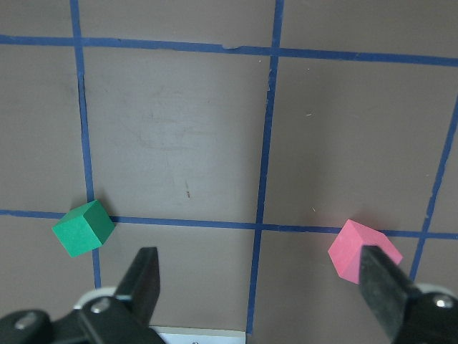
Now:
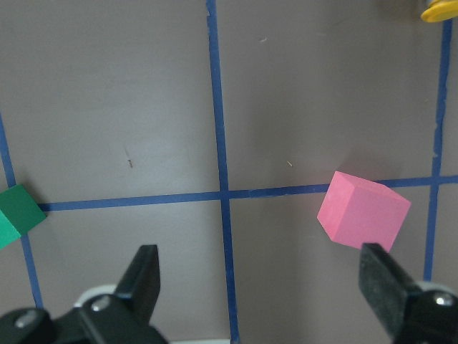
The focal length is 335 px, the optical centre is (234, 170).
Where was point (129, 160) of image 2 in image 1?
[187, 192]
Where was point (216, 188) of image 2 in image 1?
[253, 221]
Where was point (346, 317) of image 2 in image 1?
[337, 325]
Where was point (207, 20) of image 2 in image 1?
[267, 95]
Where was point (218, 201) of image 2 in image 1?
[253, 230]
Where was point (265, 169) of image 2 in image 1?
[293, 211]
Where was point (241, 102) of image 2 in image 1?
[283, 159]
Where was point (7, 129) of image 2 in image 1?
[93, 157]
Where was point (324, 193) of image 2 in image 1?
[336, 234]
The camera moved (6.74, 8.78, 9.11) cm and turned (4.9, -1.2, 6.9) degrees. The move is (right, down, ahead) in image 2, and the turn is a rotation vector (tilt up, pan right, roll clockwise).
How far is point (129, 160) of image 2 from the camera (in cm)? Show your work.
Same point in image 1: (187, 192)
Lens distortion: small
With the camera's turn undone = (187, 192) rotated by (-4.9, 1.2, -6.9) degrees = (198, 226)
Disparity in x = 198 - 129 = 69 px
Pixels from centre = 198 - 234 = -36 px
Depth = (focal length · move right - pixels from centre · move ahead) / disparity = (335 · 6.74 - (-36) · 9.11) / 69 = (2257.9 - (-327.96)) / 69 = 2585.86 / 69 = 37.5 cm
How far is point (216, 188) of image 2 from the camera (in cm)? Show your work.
Same point in image 1: (253, 221)
Lens distortion: small
With the camera's turn undone = (253, 221) rotated by (-4.9, 1.2, -6.9) degrees = (268, 248)
Disparity in y = 248 - 188 = 60 px
Pixels from centre = 248 - 170 = 78 px
Depth = (focal length · move down - pixels from centre · move ahead) / disparity = (335 · 8.78 - 78 · 9.11) / 60 = (2941.3 - 710.58) / 60 = 2230.72 / 60 = 37.2 cm
